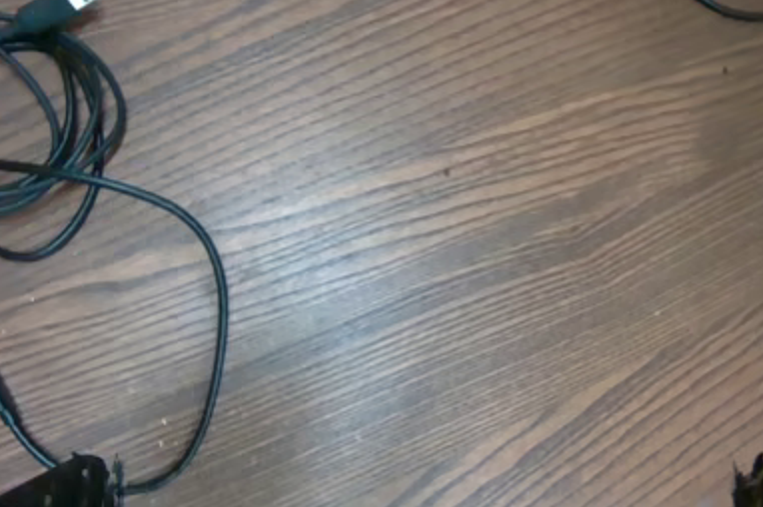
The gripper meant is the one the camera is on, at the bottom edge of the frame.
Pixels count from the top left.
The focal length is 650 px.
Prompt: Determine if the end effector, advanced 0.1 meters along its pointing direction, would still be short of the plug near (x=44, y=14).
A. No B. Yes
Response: B.

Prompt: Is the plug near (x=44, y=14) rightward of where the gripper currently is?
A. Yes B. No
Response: B.

